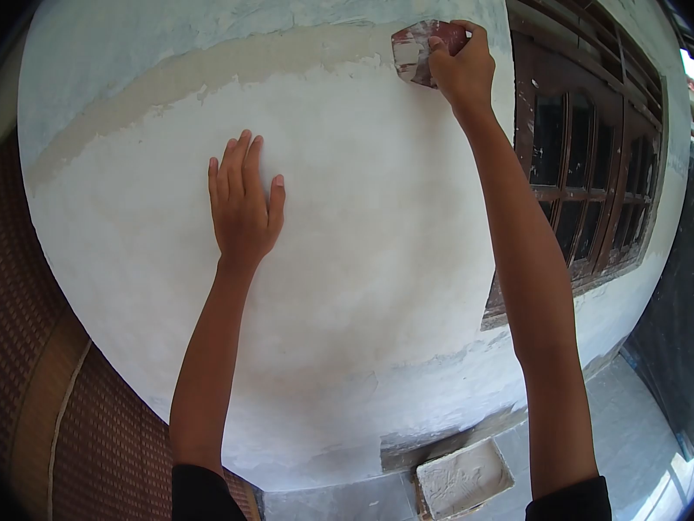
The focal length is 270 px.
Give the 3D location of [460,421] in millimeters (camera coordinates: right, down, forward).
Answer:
(448, 639, 852)

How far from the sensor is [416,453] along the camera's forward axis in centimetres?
98.7

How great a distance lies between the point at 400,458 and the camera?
3.208 feet

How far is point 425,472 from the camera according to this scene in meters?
0.800

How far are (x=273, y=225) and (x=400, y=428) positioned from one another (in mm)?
802

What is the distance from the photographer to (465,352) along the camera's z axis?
0.575 m

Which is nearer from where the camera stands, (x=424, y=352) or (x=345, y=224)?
(x=345, y=224)

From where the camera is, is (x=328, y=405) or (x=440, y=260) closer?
(x=440, y=260)

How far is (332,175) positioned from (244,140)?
124 millimetres

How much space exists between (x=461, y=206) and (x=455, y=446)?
1.280m

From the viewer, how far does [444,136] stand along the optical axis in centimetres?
33.0

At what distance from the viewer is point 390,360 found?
1.767 ft

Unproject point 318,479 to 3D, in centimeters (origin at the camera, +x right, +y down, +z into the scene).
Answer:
(-15.5, 109.5, 99.3)

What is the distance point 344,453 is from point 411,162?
3.272ft

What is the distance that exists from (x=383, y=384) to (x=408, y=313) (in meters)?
0.223

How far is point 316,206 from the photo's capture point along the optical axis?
0.353 metres

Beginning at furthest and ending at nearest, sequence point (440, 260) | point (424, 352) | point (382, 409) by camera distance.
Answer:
1. point (382, 409)
2. point (424, 352)
3. point (440, 260)

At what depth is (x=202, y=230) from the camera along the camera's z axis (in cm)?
32.1

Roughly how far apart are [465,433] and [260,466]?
0.932 metres

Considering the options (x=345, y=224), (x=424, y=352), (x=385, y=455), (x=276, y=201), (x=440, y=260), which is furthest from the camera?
(x=385, y=455)

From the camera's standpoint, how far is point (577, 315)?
0.632 metres

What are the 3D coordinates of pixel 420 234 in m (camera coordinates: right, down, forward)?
(0.115, -0.041, 0.403)

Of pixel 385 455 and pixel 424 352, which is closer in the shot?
pixel 424 352
